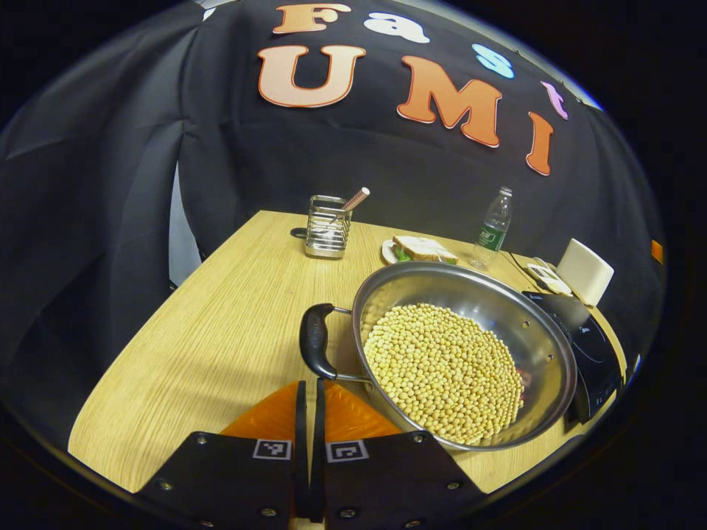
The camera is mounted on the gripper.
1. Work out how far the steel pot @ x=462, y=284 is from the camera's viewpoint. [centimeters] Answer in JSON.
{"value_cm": 32.1}
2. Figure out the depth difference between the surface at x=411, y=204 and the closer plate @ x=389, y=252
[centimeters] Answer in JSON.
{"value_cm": 22.1}
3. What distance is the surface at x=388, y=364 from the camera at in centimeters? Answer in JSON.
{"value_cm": 21.8}
